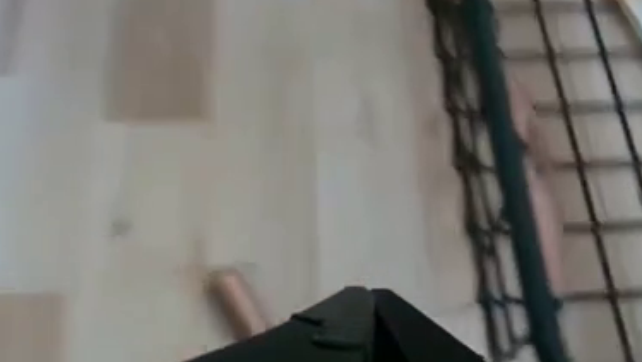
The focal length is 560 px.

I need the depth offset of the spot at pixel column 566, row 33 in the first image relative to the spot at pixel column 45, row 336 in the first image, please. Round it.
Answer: The gap is 0.07 metres.
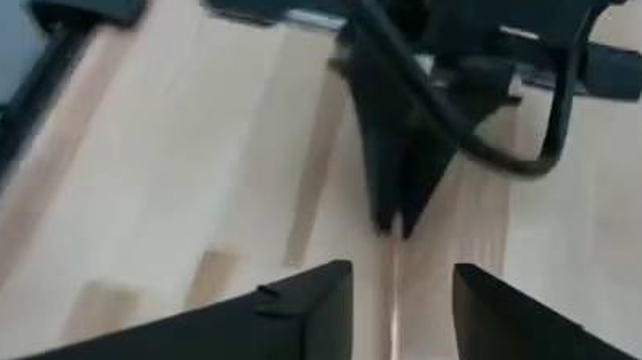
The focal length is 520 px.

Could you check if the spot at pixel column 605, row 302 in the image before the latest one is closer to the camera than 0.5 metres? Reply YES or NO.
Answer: YES
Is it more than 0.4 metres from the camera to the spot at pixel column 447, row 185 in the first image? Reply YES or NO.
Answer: NO
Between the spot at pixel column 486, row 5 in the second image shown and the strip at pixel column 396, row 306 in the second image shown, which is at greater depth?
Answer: The strip at pixel column 396, row 306 in the second image shown, I'd say.
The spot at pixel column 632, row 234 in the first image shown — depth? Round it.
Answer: Somewhere near 0.23 metres.
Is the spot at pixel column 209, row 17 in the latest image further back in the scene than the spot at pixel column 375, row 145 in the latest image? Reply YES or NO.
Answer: YES
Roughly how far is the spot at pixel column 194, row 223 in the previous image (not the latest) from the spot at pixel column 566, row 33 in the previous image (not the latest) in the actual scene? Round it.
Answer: They're about 0.19 metres apart.
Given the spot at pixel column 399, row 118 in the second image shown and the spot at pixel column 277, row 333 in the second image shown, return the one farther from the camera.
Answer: The spot at pixel column 399, row 118 in the second image shown is more distant.
